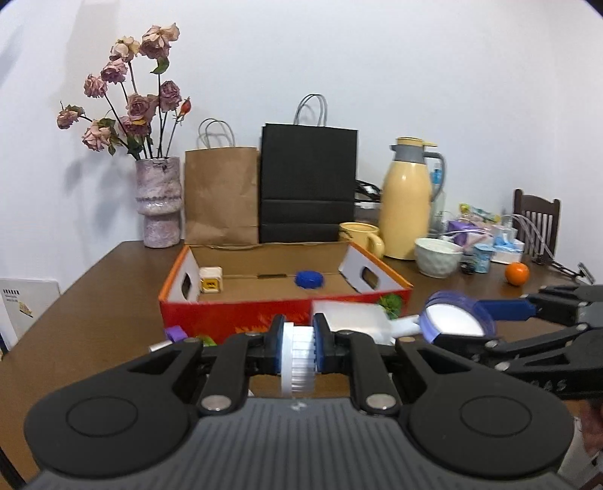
Question: How far back from the lens is the point at (292, 190)?
Answer: 28.3 inches

Question: Of the point at (389, 39) and the point at (436, 260), which lies nearer to the camera?
Answer: the point at (436, 260)

Question: From the camera, how far is the point at (459, 63)?
Answer: 30.5 inches

Question: Tell me which of the point at (141, 258) and the point at (302, 236) is more distant from the lens.
Answer: the point at (302, 236)

Question: What's the depth to the point at (378, 144)?
Answer: 32.7 inches

